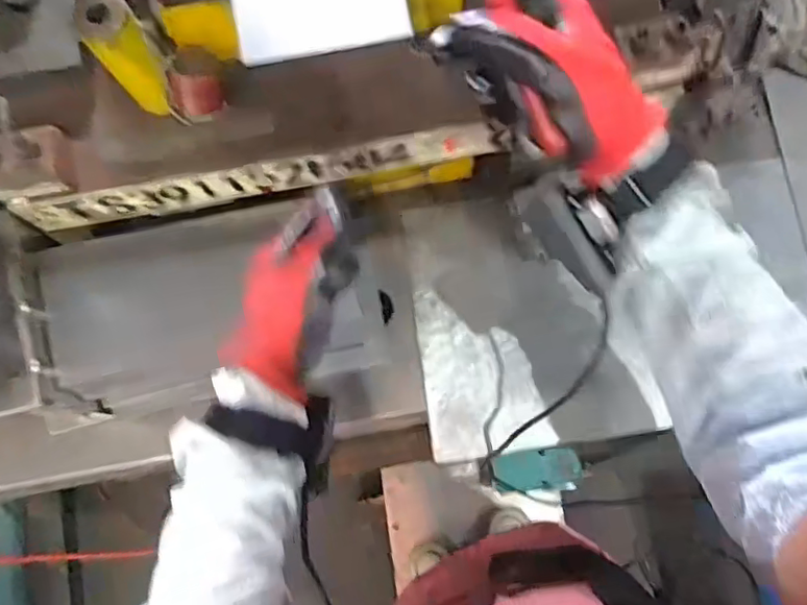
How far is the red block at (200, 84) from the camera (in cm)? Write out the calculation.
Opposite edges: (196, 48), (196, 119)
True span ≈ 5.7 cm
Apparent span = 119 - 48 = 71 px
Focal length ≈ 620 px
Distance = focal length * true span / apparent span = 620 * 5.7 / 71 = 49.8 cm
